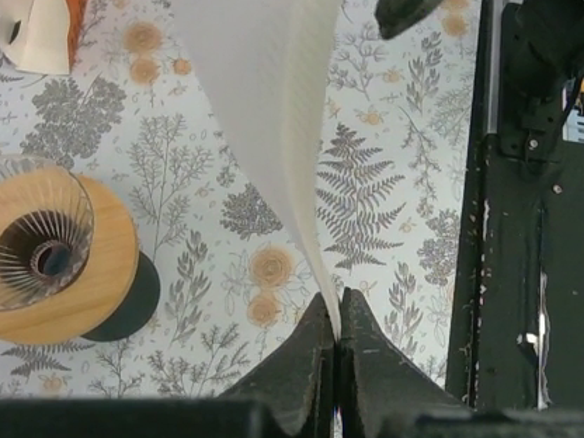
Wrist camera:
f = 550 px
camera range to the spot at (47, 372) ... 49.4 cm
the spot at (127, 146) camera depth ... 56.7 cm
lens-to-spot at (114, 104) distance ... 58.2 cm
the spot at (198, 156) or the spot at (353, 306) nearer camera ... the spot at (353, 306)
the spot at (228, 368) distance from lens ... 49.7 cm
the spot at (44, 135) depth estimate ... 56.9 cm
